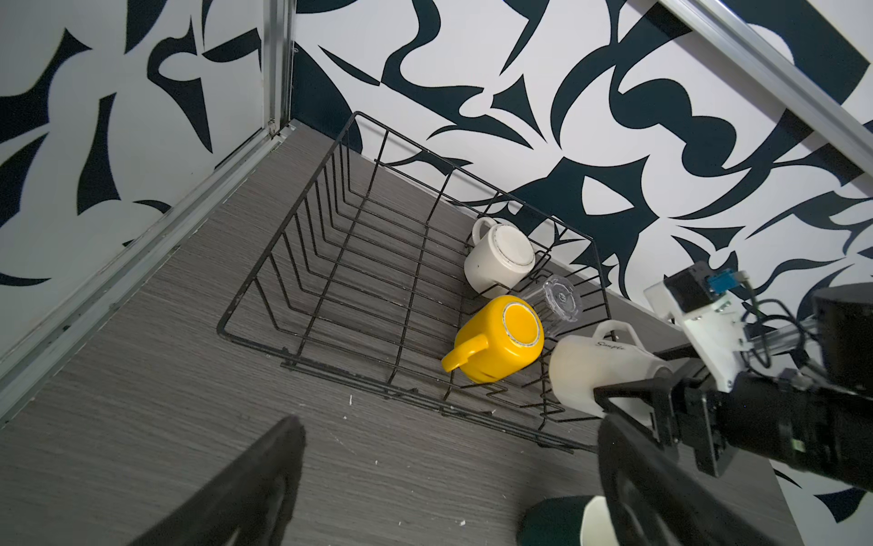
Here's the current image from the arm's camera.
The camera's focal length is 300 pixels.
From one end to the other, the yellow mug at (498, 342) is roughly 0.111 m.
